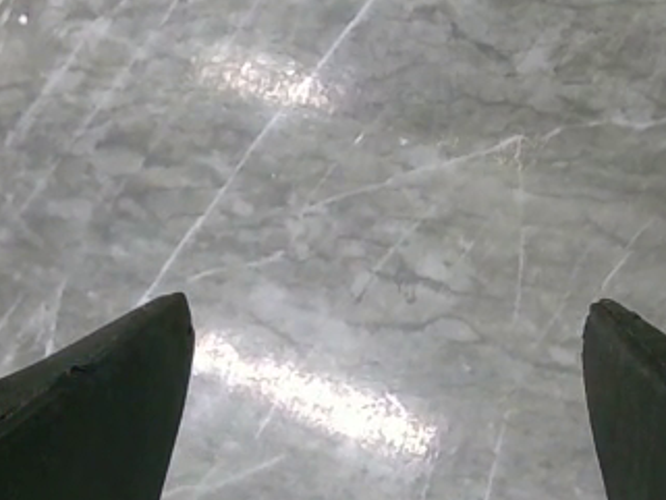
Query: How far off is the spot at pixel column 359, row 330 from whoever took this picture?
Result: about 32.1 centimetres
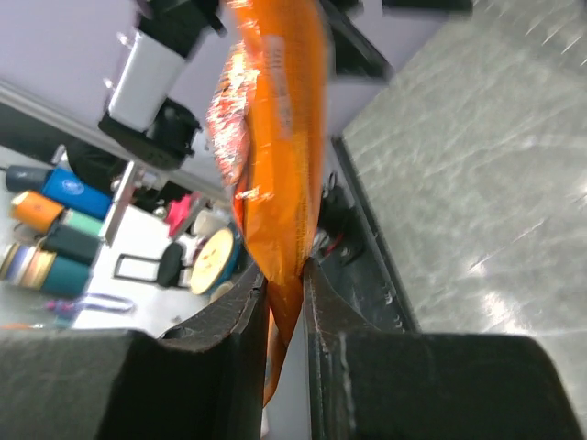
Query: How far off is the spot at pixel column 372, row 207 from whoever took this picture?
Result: about 69.8 centimetres
